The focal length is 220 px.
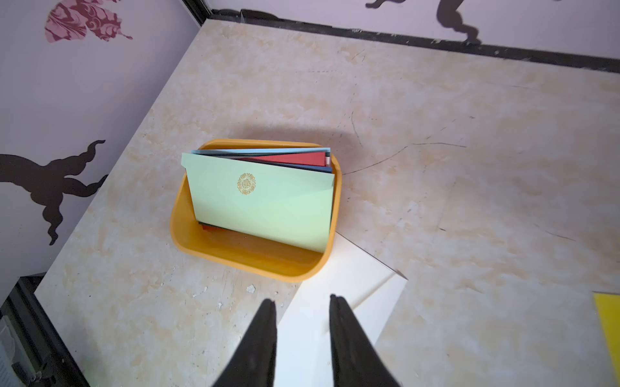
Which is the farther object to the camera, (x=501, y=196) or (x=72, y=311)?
(x=72, y=311)

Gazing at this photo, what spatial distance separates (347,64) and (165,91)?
16.98 inches

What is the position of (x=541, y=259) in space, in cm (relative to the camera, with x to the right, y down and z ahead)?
(26.4, 7.6, 24.0)

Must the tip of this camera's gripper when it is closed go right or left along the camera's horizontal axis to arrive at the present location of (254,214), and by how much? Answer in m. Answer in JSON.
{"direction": "left", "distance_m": 0.067}

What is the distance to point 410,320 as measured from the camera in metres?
0.258

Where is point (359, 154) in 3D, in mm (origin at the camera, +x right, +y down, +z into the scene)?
(88, -45, 336)

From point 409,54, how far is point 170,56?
0.586 metres

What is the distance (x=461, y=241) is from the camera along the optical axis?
0.266m

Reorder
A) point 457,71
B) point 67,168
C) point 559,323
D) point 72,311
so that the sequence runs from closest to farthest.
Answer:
1. point 559,323
2. point 457,71
3. point 72,311
4. point 67,168

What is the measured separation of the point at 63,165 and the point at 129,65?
0.258m

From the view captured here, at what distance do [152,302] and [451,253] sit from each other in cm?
46.0

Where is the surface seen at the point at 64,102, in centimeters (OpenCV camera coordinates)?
(-49.2, -16.1, 44.8)

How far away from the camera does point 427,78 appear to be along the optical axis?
1.117 ft

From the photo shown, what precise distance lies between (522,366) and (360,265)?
0.579ft

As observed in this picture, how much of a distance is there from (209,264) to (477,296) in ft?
1.208

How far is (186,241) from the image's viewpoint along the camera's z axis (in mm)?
316

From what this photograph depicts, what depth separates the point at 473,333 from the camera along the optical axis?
23.8 centimetres

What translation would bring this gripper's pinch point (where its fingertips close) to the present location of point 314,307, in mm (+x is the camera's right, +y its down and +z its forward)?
(16, 102, 196)

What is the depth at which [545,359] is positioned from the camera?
21.7cm

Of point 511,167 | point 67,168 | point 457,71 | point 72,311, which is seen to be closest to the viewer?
point 511,167

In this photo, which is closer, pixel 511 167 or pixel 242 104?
pixel 511 167

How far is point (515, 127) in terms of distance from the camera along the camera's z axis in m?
0.285

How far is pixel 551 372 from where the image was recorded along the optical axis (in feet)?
0.701

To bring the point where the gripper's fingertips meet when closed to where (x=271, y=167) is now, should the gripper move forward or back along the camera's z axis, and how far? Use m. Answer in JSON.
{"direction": "forward", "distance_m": 0.178}

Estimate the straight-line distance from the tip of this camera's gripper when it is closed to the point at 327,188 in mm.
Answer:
174

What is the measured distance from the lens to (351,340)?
0.224 ft
